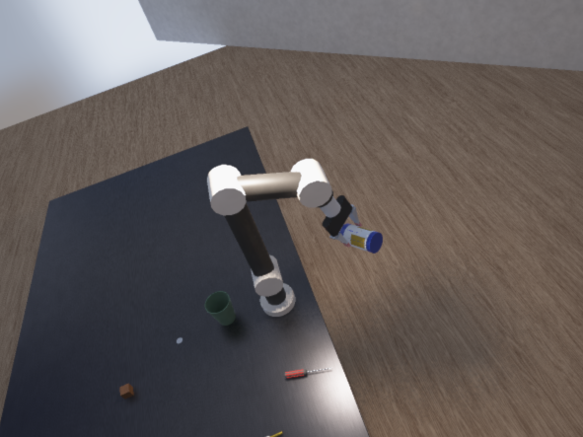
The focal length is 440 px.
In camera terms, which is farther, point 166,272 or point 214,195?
point 166,272

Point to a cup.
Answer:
(218, 305)

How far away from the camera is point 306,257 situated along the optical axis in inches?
102.76

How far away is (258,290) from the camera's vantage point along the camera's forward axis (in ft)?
4.59

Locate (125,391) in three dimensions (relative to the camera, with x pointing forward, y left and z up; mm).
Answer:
(1415, 539, -561)

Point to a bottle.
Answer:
[362,238]

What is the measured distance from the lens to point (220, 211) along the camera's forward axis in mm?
1145

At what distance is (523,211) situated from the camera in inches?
96.93

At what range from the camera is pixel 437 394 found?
1.91 meters

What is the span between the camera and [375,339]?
7.050 feet

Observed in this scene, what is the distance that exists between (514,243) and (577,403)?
0.84 meters

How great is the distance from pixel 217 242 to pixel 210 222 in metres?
0.14

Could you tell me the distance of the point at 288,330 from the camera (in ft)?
4.79

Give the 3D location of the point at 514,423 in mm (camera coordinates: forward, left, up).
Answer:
(1762, -891, -821)

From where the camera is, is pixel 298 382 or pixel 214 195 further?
pixel 298 382

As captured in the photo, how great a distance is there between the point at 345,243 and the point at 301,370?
41.1 cm

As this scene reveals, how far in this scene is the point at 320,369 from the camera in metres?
1.33

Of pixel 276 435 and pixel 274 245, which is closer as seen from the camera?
pixel 276 435

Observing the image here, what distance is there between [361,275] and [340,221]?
117.6cm
